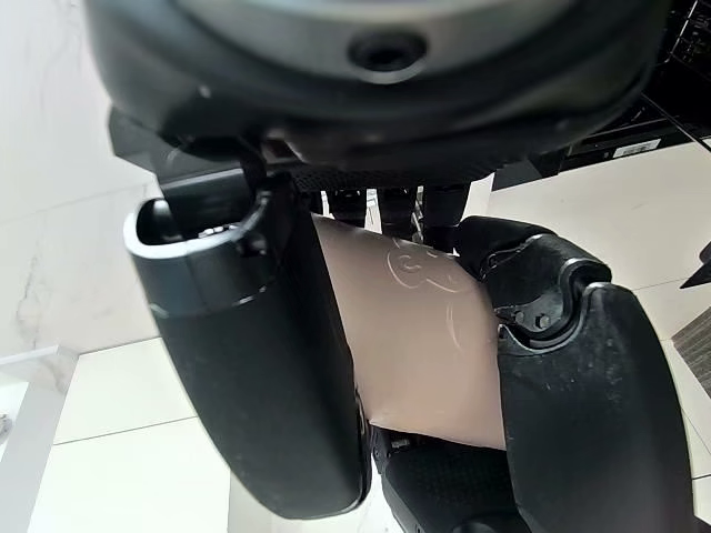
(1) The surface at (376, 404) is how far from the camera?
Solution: 7.9 cm
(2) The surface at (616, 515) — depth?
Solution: 7.5 cm
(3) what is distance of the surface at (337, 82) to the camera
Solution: 4.5 cm
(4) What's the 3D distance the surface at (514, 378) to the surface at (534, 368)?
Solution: 0.5 cm
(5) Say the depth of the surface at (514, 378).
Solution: 7.3 cm
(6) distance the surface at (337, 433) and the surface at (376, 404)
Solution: 1.3 cm
